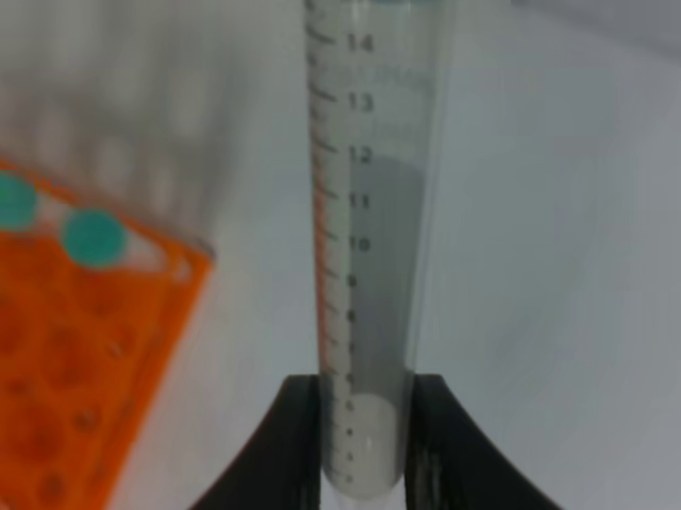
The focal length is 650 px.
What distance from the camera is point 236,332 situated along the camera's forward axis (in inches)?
13.35

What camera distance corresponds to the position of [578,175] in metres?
0.343

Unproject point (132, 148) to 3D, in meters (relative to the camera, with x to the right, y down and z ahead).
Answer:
(-0.114, -0.058, 0.353)

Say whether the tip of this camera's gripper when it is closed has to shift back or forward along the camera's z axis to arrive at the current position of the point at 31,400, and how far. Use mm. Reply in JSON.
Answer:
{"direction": "forward", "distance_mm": 170}

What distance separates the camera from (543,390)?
330mm

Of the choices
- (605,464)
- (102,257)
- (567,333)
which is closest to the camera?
(605,464)

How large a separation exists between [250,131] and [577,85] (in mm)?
178

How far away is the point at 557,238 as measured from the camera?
339 mm

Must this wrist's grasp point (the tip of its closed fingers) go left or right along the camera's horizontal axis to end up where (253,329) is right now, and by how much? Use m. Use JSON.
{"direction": "left", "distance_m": 0.049}

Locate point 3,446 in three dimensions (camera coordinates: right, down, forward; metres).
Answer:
(-0.145, 0.082, 0.281)

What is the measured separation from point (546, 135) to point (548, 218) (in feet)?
0.147

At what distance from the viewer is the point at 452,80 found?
351 millimetres

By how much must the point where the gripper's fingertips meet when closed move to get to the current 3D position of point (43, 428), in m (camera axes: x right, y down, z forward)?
(-0.134, 0.047, 0.168)

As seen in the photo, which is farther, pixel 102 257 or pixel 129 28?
pixel 129 28

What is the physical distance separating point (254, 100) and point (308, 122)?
0.102ft

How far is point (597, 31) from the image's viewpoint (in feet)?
1.162

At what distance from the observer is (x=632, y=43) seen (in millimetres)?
352

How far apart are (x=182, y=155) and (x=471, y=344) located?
0.602 feet

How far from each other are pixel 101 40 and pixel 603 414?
343 millimetres

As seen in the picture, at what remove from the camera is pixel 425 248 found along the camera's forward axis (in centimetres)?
34.0

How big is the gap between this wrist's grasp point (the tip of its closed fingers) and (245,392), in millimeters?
226

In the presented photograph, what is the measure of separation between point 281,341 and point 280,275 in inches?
1.36

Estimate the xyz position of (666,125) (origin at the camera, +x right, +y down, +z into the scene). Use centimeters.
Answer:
(17.1, -6.9, 34.7)

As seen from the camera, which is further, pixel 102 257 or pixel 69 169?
pixel 69 169

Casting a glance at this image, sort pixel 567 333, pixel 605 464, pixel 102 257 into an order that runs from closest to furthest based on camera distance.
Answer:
pixel 605 464, pixel 102 257, pixel 567 333

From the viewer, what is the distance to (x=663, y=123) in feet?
1.138
